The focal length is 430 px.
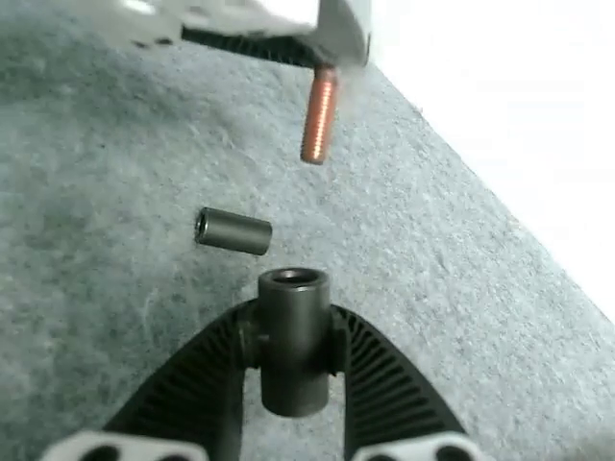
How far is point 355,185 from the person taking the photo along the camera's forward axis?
11.58 inches

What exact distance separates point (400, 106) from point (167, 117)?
0.26 metres

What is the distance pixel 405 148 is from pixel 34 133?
275 mm

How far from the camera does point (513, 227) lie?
0.39 metres

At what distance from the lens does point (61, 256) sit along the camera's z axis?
160mm

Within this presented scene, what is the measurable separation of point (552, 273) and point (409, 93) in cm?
22.0

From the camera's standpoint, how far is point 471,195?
38.7cm

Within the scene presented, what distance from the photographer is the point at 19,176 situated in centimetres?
16.9

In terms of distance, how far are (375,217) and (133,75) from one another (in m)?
0.17

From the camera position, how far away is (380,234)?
0.902 feet

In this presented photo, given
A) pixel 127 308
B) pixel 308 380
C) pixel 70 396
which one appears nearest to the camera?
pixel 308 380

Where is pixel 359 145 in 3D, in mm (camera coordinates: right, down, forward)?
(32, -66, 332)

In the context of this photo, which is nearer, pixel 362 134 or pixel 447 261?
pixel 447 261

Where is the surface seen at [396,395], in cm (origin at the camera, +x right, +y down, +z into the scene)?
(1.6, 3.4, 9.0)

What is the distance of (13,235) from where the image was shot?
0.15 metres

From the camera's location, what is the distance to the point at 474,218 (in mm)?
362

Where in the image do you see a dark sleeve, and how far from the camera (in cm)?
[290,349], 10.9 cm

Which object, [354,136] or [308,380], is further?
[354,136]
